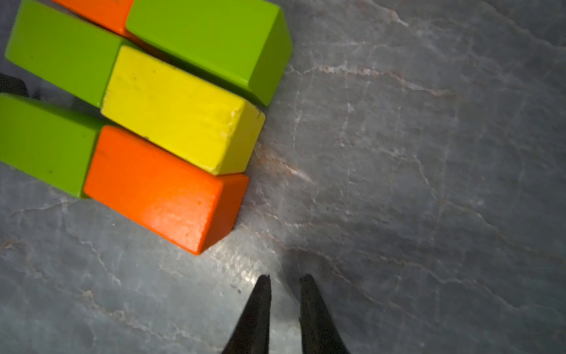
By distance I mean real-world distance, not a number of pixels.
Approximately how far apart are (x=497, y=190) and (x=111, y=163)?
0.532ft

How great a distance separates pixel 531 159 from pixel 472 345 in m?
0.077

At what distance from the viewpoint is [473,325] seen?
0.317 ft

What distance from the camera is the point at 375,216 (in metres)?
0.102

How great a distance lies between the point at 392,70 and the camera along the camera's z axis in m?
0.098

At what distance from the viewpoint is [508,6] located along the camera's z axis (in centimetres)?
8.9

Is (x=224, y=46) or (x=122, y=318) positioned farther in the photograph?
(x=122, y=318)

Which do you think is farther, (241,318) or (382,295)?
(382,295)

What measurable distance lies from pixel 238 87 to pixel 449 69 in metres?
0.092

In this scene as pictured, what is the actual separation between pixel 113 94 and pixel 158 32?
3.0cm

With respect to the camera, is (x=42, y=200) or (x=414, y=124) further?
(x=42, y=200)

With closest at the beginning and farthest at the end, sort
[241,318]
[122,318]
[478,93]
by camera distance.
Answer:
[241,318] → [478,93] → [122,318]

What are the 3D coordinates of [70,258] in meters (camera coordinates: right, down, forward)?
(-0.129, 0.046, 0.134)

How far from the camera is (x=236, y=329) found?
6.7 centimetres

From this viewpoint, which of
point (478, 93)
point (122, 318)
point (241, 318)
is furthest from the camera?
point (122, 318)

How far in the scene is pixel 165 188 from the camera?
8.6 centimetres

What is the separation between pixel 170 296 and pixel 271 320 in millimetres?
57

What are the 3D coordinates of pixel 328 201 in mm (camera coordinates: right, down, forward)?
(22, 10, 105)

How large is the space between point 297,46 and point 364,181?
69 millimetres

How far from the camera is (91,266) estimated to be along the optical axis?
5.18 inches

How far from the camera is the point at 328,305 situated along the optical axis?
0.350ft

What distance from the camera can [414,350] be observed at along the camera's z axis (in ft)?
0.332

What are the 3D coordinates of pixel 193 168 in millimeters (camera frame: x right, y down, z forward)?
(-35, -3, 85)
